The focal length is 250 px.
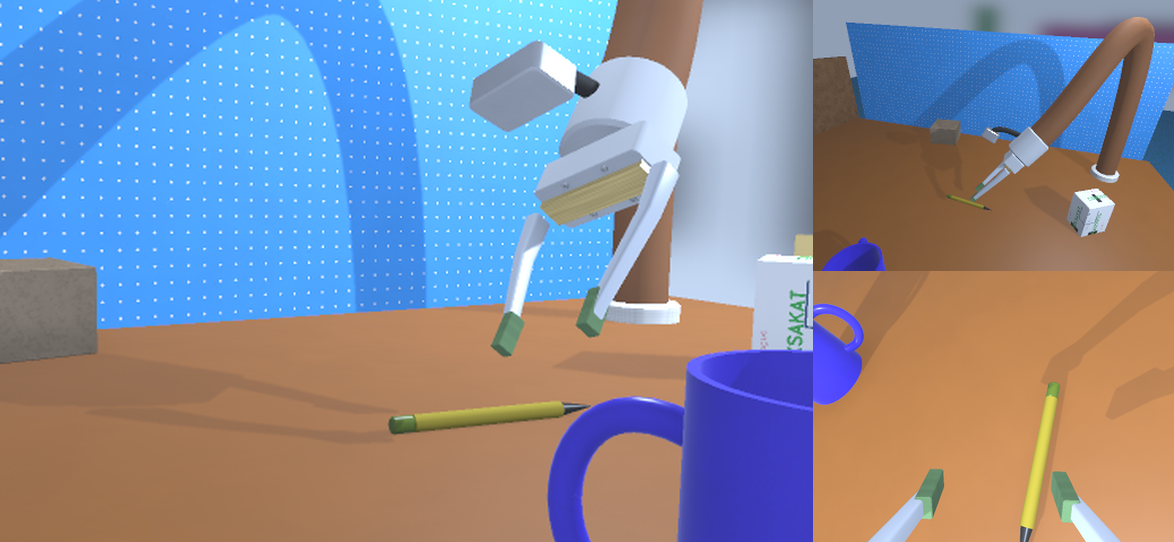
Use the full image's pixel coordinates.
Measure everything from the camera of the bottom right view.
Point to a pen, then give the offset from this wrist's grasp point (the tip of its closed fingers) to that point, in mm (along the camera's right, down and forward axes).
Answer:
(1039,463), offset (31, -1, 36)

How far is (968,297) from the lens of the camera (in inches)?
11.77

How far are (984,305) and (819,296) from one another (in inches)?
13.64

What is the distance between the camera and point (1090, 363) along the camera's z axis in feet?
0.688

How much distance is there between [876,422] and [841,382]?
0.074 meters

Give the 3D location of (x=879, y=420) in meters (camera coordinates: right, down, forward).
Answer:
(-0.123, 0.015, 0.265)

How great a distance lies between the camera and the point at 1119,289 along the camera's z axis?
0.231 m

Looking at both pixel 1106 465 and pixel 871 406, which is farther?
pixel 871 406

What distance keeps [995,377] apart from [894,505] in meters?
0.147

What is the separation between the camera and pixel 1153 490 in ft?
0.520

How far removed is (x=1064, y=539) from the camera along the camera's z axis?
16.4cm

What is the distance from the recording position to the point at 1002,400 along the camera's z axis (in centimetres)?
22.4

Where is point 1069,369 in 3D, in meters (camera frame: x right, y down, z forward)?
(0.066, -0.032, 0.214)

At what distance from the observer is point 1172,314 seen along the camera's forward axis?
0.667 ft

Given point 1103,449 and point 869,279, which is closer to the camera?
point 1103,449

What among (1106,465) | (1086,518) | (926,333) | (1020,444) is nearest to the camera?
(1086,518)

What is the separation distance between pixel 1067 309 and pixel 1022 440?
138 millimetres

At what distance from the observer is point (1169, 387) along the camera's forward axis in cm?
18.1

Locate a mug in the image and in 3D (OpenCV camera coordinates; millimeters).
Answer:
(834, 357), at (-179, -55, 277)
